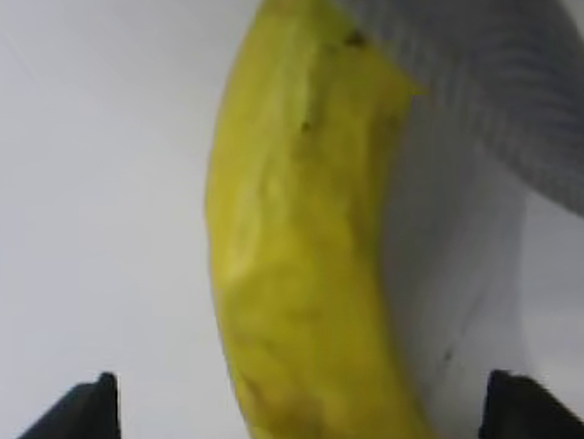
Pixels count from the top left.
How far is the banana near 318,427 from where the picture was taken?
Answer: approximately 0.143 meters
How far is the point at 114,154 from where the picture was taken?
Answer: approximately 0.184 meters
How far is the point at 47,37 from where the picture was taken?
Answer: approximately 0.184 meters
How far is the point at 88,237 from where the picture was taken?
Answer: approximately 0.185 meters
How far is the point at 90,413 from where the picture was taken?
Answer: approximately 0.103 meters
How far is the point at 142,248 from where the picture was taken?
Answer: approximately 0.184 meters
